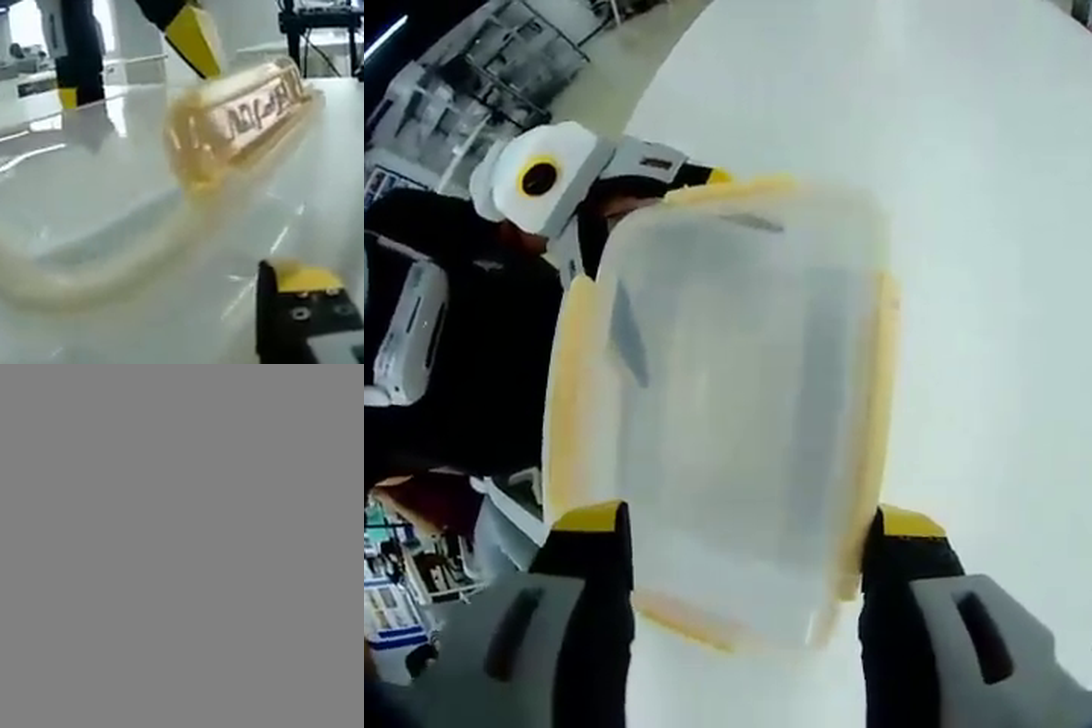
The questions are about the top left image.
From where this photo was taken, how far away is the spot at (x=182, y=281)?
16.4 centimetres.
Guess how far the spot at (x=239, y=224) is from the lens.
20.6 centimetres.
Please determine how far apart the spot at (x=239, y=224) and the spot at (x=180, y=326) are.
8.6 centimetres.
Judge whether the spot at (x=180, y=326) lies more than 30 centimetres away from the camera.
Nope.
